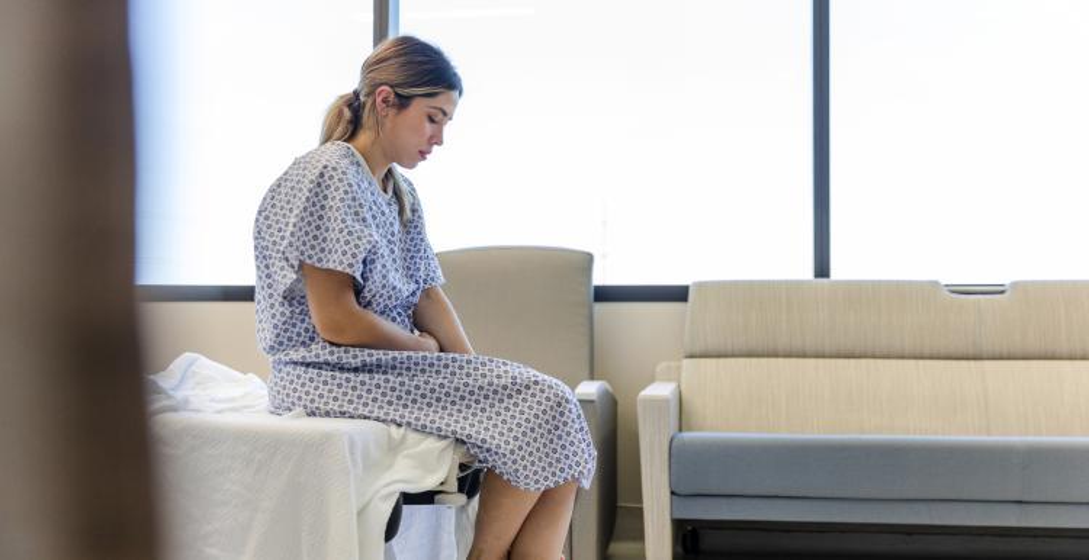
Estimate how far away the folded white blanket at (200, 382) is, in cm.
198.4
